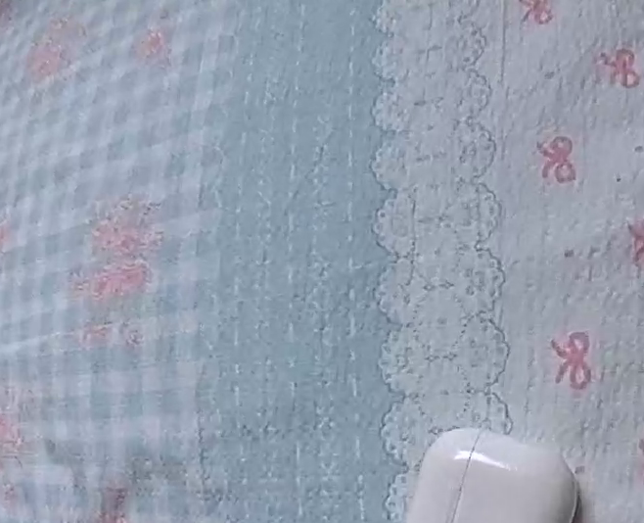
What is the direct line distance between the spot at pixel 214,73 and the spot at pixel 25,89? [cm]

14.9

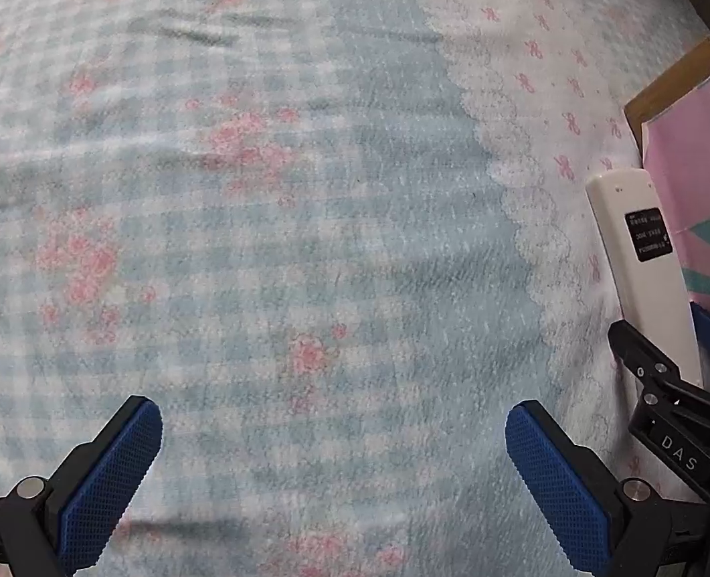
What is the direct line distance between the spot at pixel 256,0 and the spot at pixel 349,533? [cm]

27.5

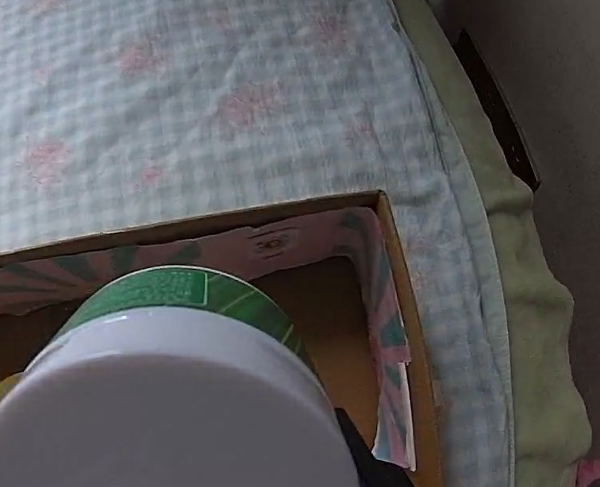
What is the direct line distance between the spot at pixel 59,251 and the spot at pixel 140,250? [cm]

4.5

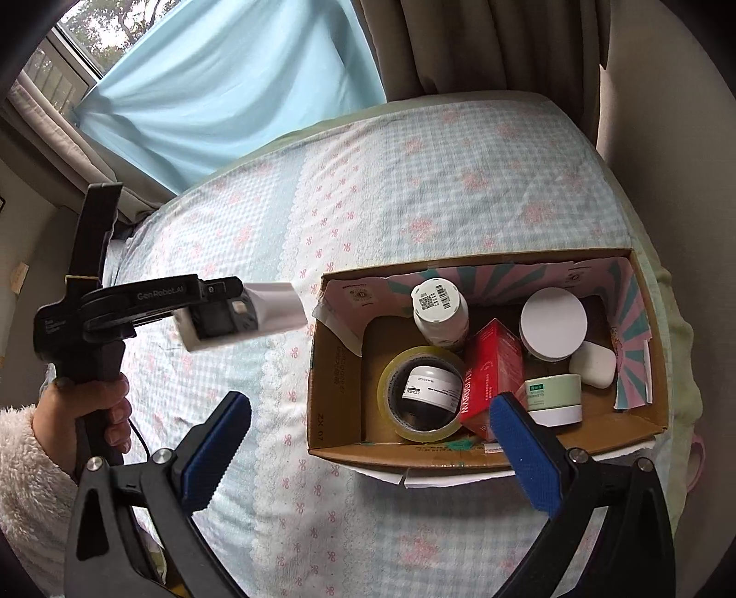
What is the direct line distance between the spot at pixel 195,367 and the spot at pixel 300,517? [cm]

32.5

